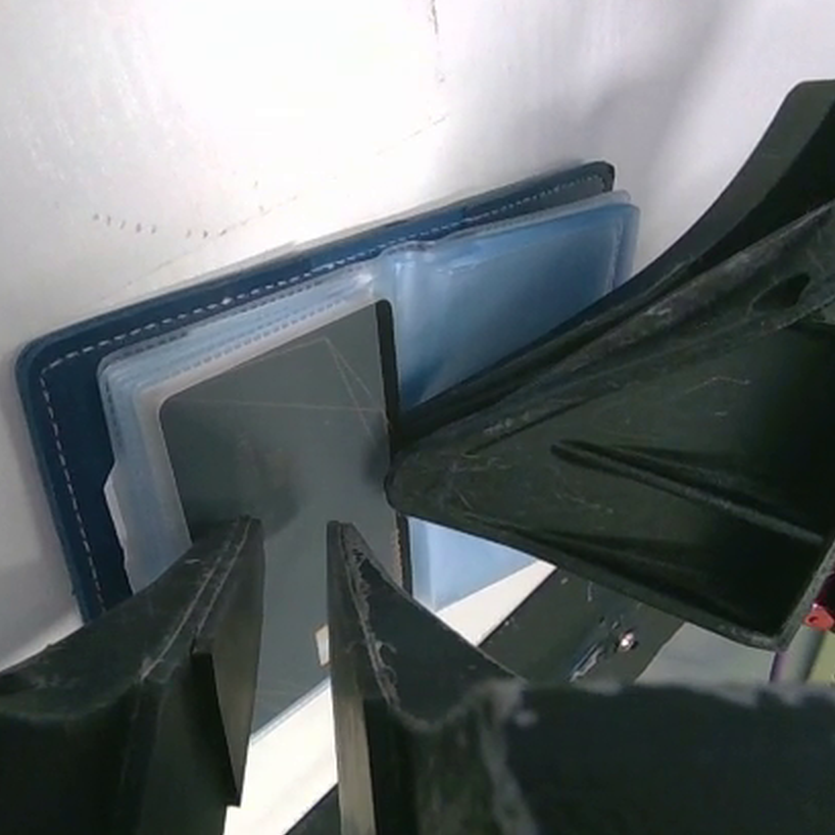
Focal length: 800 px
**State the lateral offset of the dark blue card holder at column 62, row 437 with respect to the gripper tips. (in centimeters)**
Should be 3.7cm left.

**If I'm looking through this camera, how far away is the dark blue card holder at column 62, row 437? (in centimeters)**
About 13.1cm from the camera.

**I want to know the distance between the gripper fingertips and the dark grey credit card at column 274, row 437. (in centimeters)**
Distance is 1.8cm.

